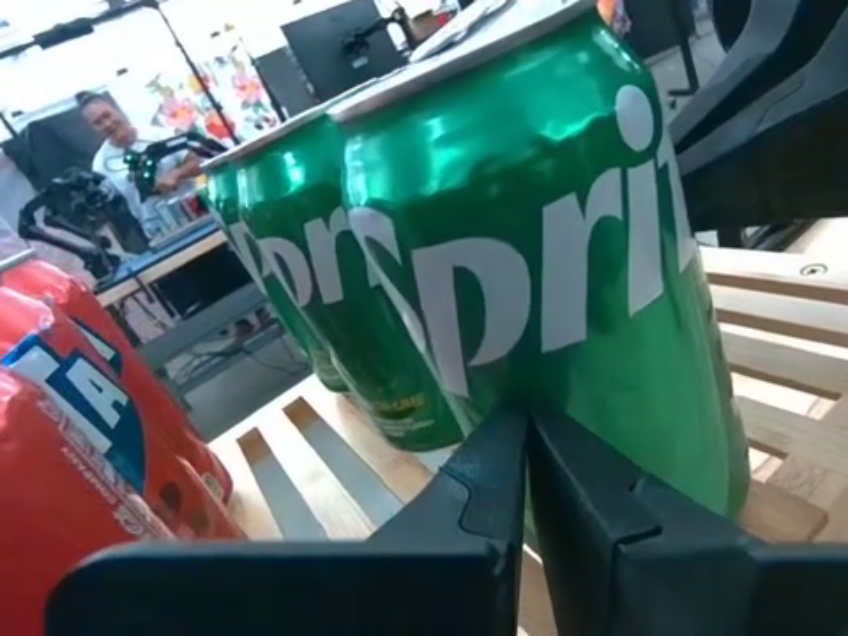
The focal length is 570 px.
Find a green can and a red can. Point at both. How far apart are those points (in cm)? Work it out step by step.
Green can: at (513, 195), depth ≈ 8.9 cm
Red can: at (18, 502), depth ≈ 7.3 cm
Offset in the image plane ≈ 7.8 cm
Depth offset = 8.9 − 7.3 = 1.6 cm
Total distance = √(offset in the image plane² + depth offset²) = √(7.8² + 1.6²) = 8.0 cm
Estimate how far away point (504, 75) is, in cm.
8.7
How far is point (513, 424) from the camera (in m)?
0.092
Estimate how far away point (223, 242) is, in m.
2.507
